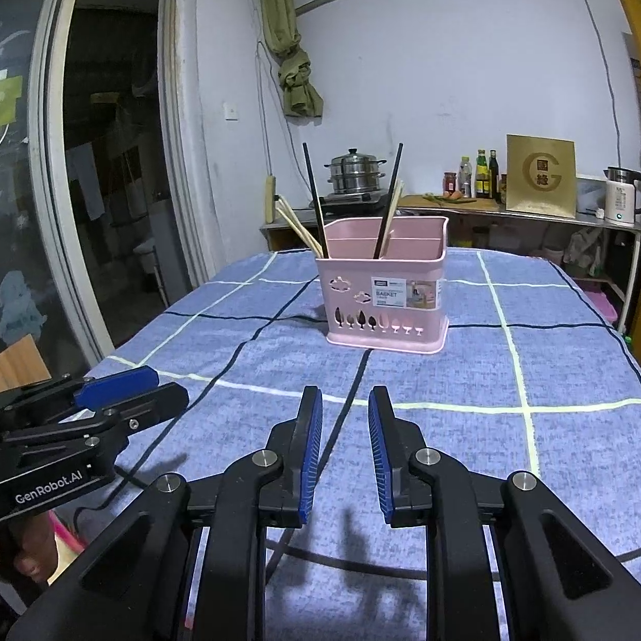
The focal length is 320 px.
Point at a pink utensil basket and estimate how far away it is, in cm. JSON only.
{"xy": [386, 302], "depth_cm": 35.0}
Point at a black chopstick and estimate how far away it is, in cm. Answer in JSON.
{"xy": [386, 221], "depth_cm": 33.9}
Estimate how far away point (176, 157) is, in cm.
112.5
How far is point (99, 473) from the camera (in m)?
0.084
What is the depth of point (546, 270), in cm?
53.3
